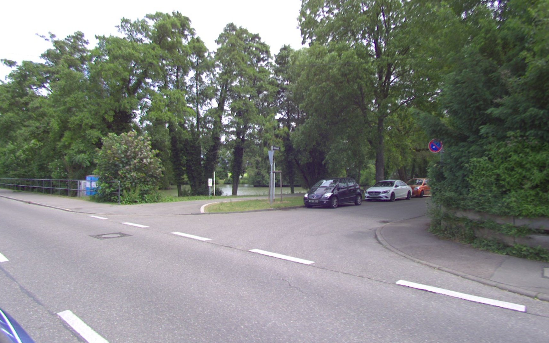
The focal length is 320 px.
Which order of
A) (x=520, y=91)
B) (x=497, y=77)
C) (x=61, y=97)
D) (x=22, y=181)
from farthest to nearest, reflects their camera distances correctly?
(x=22, y=181)
(x=61, y=97)
(x=497, y=77)
(x=520, y=91)

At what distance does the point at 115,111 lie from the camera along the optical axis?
24230 millimetres

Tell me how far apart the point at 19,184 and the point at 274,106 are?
30544 millimetres

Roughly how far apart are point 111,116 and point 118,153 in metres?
5.72

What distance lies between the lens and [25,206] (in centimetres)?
1618

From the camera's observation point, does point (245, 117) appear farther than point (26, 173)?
No

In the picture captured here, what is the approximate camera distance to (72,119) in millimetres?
21448

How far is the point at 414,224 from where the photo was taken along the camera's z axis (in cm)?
1020

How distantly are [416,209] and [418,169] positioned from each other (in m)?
64.6

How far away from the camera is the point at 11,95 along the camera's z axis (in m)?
26.3

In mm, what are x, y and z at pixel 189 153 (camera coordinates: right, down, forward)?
(-8954, -1798, 33019)

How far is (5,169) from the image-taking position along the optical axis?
3479cm

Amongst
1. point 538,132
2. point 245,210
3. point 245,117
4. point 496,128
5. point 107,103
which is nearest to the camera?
point 538,132

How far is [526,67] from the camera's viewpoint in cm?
675

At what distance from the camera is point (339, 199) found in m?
16.7

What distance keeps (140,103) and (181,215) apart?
1396cm

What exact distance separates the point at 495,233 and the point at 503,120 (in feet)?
7.95

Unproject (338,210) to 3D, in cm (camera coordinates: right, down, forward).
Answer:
(301, 177, 1523)

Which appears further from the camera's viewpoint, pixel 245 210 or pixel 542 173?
pixel 245 210

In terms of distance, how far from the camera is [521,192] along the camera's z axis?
6217 millimetres

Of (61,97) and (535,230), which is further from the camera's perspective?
(61,97)

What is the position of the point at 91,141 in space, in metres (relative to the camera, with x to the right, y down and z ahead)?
(-13.99, -2.26, 23.66)

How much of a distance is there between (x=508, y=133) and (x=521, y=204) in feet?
4.61
